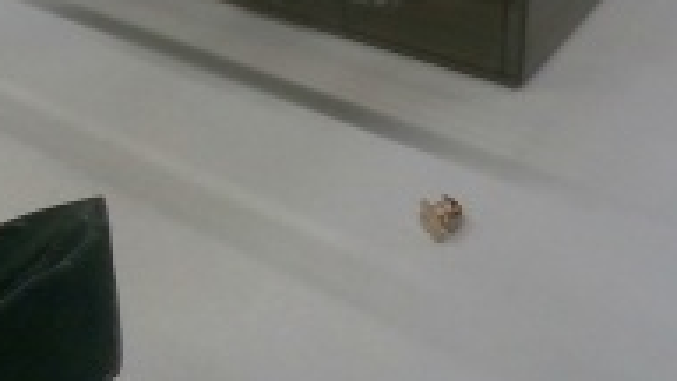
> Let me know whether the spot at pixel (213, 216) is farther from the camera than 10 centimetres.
Yep.
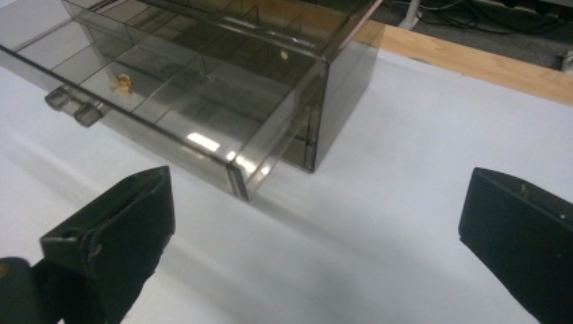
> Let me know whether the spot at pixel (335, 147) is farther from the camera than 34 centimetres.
Nope.
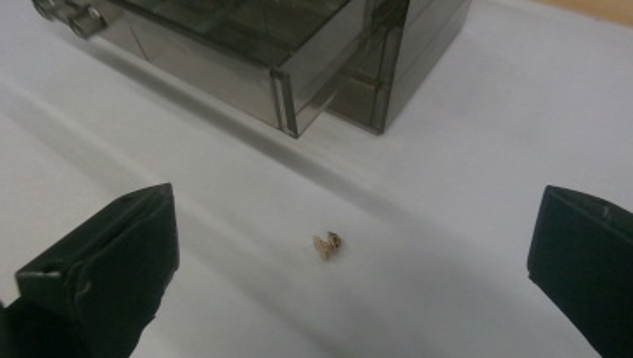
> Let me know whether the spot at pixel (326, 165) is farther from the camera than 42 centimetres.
Nope.
